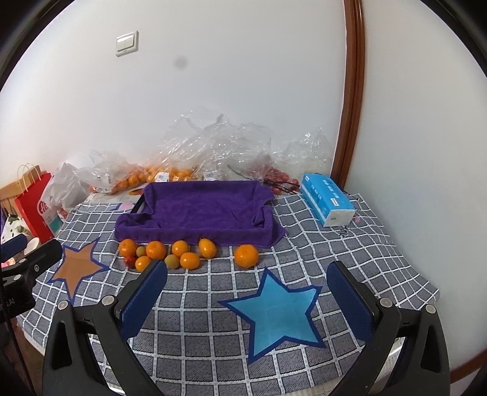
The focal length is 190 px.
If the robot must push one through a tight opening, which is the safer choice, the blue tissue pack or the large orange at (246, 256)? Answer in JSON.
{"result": "the large orange"}

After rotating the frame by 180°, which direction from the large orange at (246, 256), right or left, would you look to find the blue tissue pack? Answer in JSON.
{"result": "left"}

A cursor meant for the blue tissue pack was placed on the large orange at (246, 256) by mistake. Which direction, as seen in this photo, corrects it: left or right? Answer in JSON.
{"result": "right"}

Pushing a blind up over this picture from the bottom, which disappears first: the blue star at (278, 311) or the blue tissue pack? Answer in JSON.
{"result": "the blue star"}

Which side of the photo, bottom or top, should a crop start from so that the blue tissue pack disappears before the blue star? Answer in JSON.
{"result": "top"}

